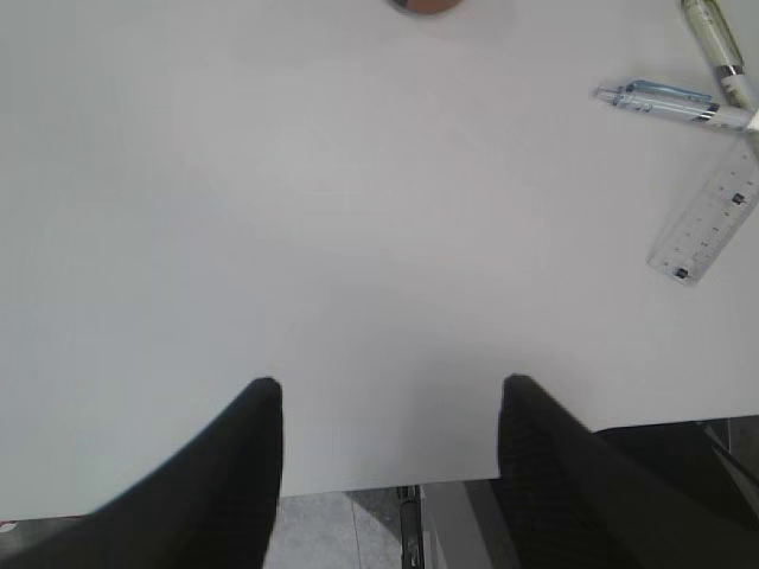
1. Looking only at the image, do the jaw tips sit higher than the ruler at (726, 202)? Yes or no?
no
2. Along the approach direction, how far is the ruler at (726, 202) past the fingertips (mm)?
225 mm
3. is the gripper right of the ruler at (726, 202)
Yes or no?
no
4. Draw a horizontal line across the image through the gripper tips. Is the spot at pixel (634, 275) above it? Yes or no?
yes
